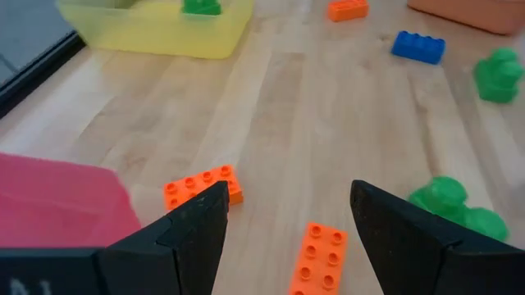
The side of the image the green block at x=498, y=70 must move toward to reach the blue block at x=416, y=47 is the left.
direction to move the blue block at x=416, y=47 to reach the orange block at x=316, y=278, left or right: left
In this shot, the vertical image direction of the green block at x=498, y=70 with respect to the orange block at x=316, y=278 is up.
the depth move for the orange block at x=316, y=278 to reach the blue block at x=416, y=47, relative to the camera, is farther
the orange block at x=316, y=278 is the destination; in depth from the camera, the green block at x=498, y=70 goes closer
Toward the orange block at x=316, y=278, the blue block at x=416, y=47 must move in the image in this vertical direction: down.
